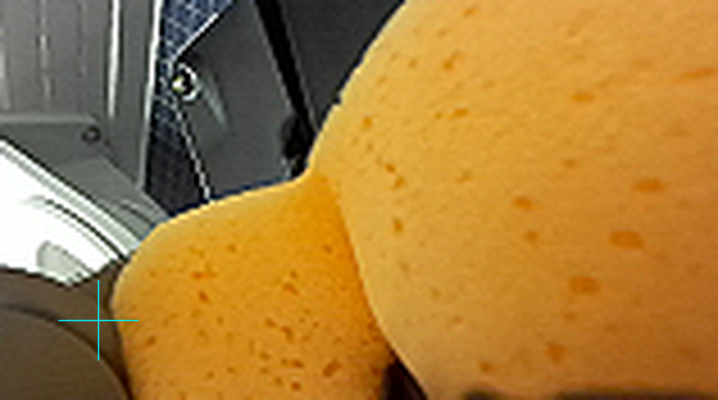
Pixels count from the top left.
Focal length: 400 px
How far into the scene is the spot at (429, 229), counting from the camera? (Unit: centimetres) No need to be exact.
7
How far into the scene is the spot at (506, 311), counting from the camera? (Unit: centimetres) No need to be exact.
6
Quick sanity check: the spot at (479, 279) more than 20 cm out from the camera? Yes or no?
no
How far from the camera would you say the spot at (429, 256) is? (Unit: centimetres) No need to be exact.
7
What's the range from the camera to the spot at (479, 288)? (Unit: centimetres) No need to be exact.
6
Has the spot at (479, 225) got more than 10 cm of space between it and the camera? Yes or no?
no
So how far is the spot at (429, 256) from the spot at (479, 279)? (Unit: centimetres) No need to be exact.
1
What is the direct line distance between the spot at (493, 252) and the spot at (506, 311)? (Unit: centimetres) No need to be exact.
1
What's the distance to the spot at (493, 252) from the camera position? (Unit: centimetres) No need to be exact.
6
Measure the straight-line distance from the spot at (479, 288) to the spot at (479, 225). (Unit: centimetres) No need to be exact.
1
